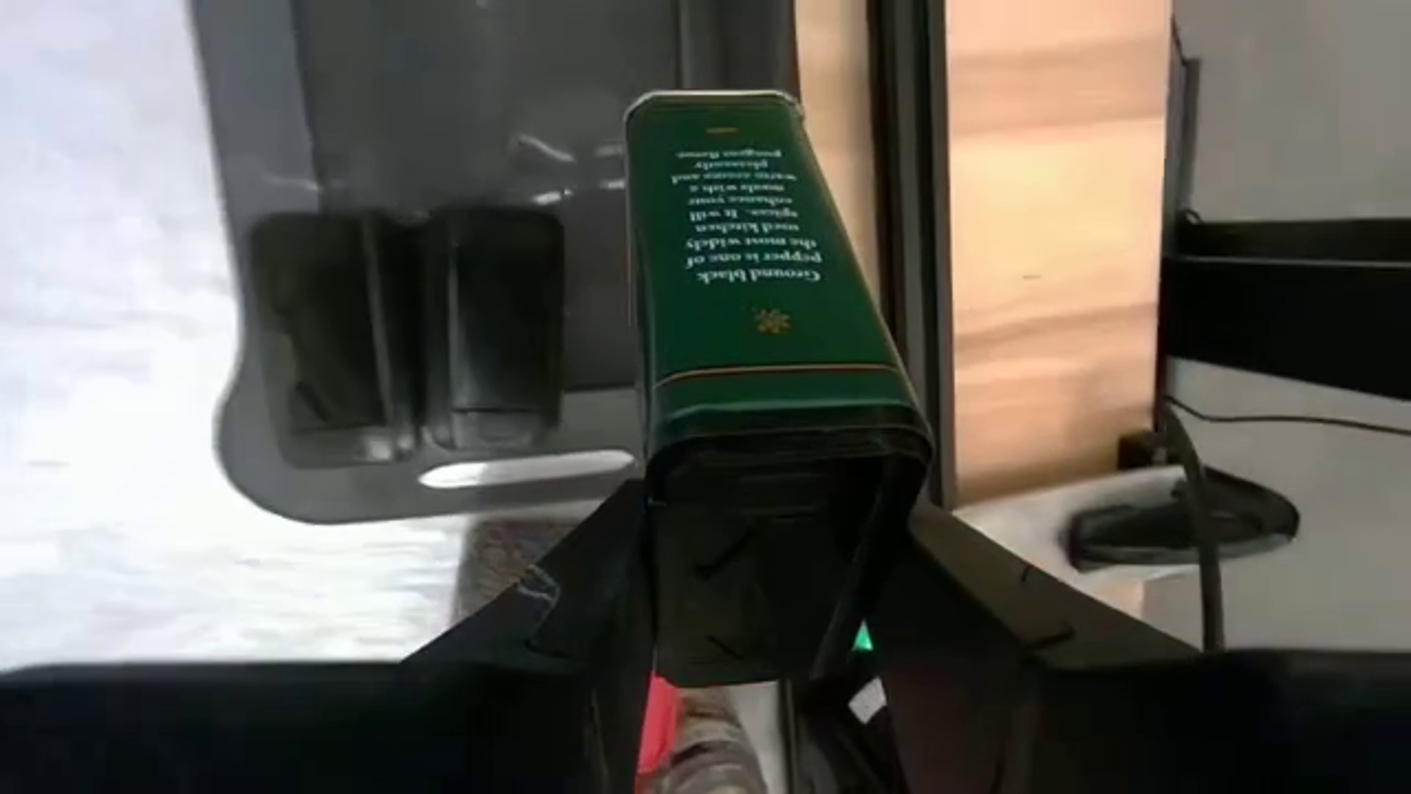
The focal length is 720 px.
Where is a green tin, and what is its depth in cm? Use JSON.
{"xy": [785, 426], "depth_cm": 7.7}
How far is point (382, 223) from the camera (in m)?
0.167
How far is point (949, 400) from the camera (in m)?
0.280
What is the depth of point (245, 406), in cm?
16.6
